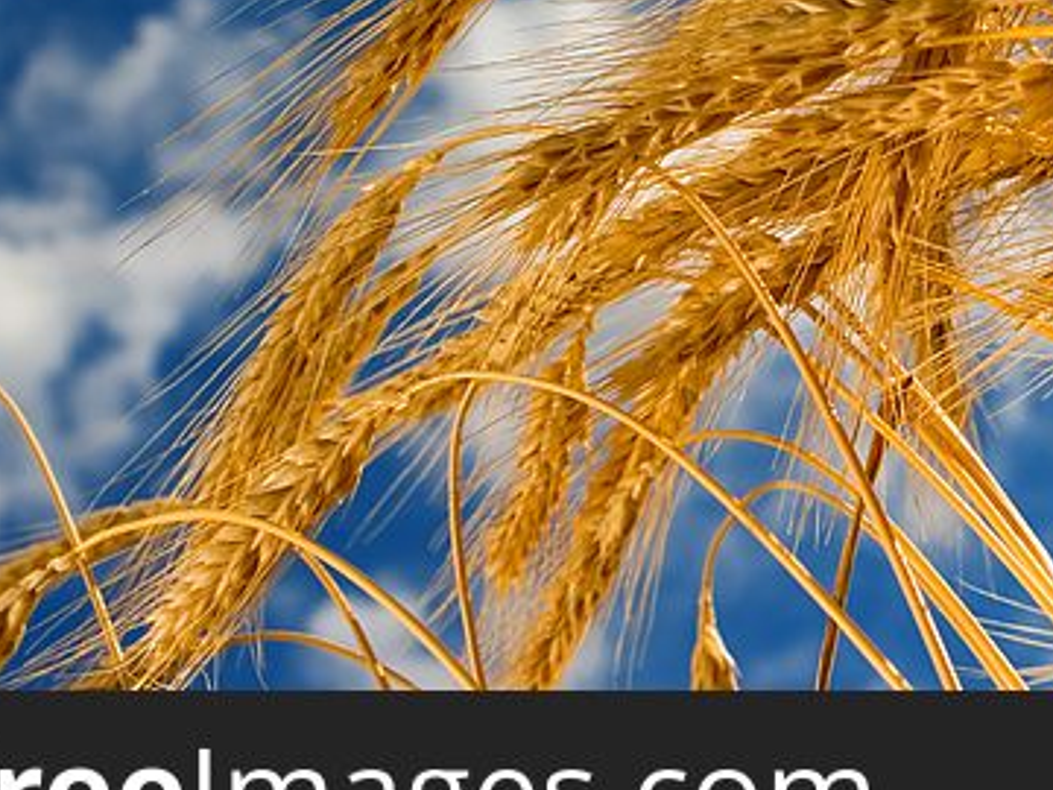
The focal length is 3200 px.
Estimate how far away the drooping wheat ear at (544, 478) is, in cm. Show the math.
Edges: (587, 331), (487, 583)
Actual span ≈ 4.5 cm
Span in pixels = √((587 - 487)² + (583 - 331)²) = 271 px
Distance = focal length · actual span / span in pixels = 3200 · 4.5 / 271 = 53.1 cm
